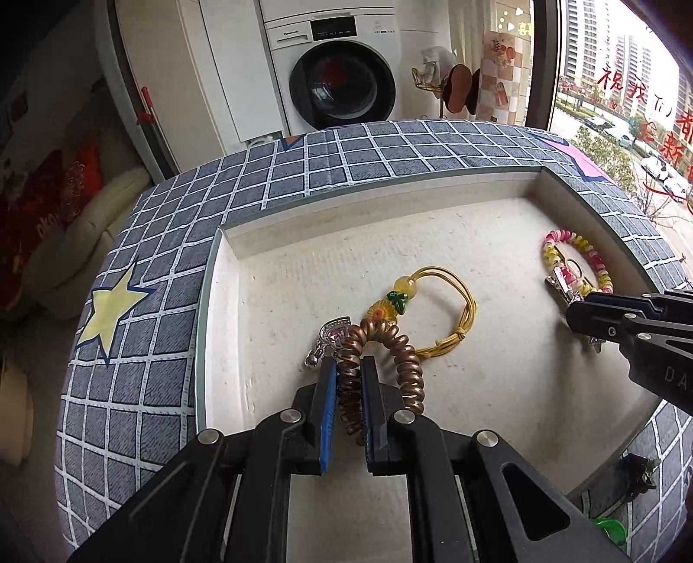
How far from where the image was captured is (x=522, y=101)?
0.719 m

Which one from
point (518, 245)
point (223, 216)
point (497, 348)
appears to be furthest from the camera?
point (223, 216)

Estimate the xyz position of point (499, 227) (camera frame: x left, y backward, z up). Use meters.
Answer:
(-0.117, -0.180, 0.053)

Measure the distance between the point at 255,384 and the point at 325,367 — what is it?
0.174 ft

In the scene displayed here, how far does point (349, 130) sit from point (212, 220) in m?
0.226

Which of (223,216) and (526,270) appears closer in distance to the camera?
(526,270)

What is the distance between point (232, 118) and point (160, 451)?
141.2cm

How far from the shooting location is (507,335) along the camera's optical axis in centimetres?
13.0

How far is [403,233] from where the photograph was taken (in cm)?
18.5

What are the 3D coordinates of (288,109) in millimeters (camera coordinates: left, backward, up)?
(296, -1039, 904)

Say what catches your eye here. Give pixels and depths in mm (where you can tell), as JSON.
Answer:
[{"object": "window pane", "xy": [624, 87]}, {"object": "washing machine", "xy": [338, 74], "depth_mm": 850}]

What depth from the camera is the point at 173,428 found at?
0.398 feet

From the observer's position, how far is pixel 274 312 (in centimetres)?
16.0

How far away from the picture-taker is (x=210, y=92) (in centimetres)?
74.6

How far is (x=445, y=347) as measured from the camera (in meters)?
0.128

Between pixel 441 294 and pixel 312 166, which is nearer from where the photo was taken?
pixel 441 294

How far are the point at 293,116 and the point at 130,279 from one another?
1.222m

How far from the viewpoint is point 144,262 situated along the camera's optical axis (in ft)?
0.726
